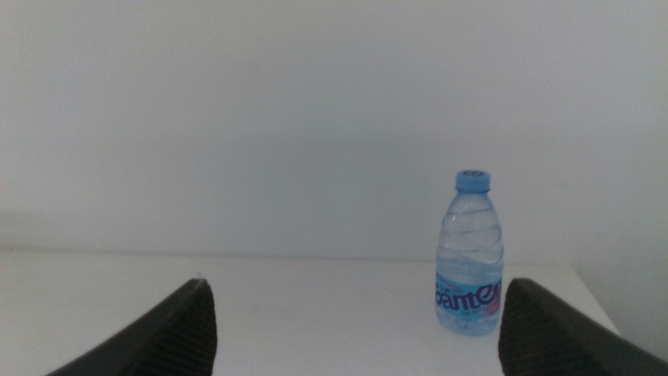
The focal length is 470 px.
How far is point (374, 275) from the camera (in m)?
0.60
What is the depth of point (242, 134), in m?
0.61
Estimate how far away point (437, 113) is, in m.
0.57
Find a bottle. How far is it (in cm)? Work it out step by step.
Pixel: (470, 254)
Edge pixels: (466, 334), (474, 170)
Apparent size = √((474 − 466)² + (334 − 170)²) = 164 px
Actual size ≈ 16.2 cm
Depth = focal length × actual size / apparent size = 470 × 16.2 / 164 = 46.4 cm
